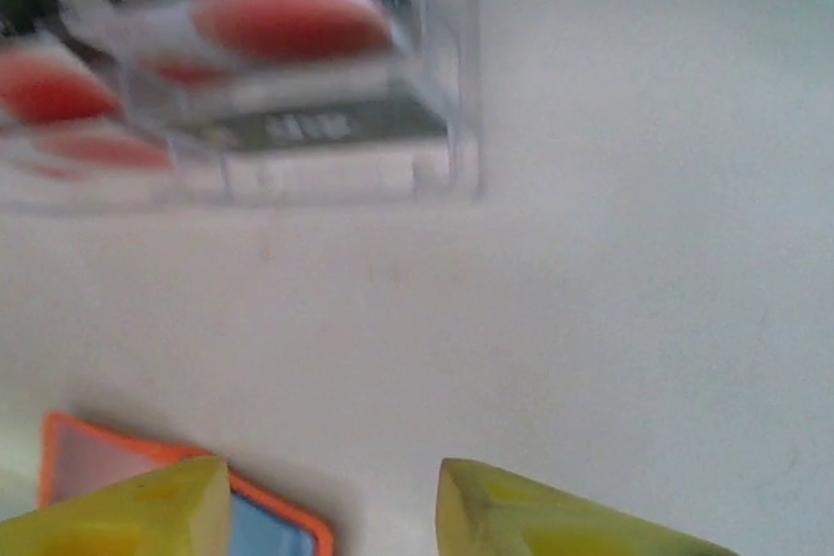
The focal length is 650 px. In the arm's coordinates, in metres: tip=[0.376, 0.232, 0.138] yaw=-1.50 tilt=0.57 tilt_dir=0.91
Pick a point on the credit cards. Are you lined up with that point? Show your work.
Credit cards: at (279, 22)
Going straight down, the gripper lands at: (504, 327)
Error right in the image ≈ -0.049 m
Error up in the image ≈ 0.088 m
Image right, in the arm's axes = (cos(yaw), sin(yaw)) = (cos(-1.50), sin(-1.50)) = (0.071, -0.997)
Image up, in the arm's axes = (-sin(yaw), cos(yaw)) = (0.997, 0.071)
Move = error right × image right + error up × image up = -0.049 × (0.071, -0.997) + 0.088 × (0.997, 0.071) = (0.084, 0.055) m
Goal = tip + move = (0.376, 0.232) + (0.084, 0.055) = (0.460, 0.287) m
Distance to move = √(0.084² + 0.055²) = 0.100 m
Lined up (within 0.02 m)? 0.100 ≥ 0.02, so no
